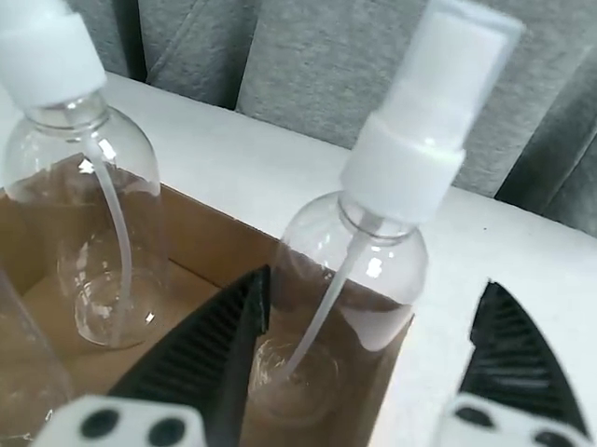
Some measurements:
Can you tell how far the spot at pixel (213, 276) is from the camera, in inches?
8.0 in
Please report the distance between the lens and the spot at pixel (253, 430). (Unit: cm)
16.7 cm
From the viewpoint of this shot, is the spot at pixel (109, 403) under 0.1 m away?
yes
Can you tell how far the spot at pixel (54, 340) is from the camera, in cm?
17.5 cm
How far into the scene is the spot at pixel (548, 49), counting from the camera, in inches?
8.5 in
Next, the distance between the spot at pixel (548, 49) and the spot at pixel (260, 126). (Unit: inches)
7.1 in
